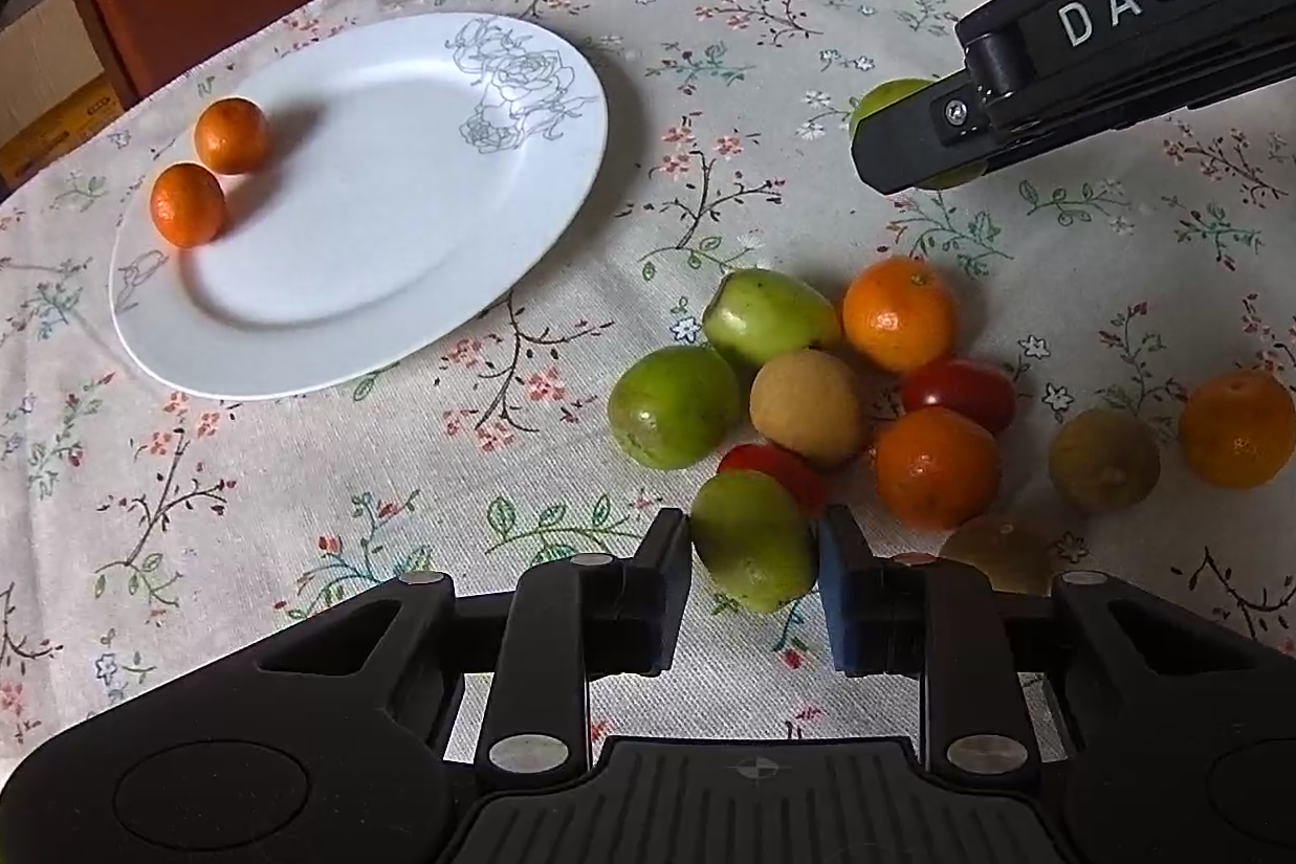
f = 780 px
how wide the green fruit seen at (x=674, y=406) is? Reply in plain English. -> It's about 0.034 m across.
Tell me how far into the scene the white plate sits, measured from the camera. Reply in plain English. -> About 0.274 m.
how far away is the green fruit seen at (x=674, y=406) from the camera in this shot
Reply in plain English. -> Around 0.187 m.
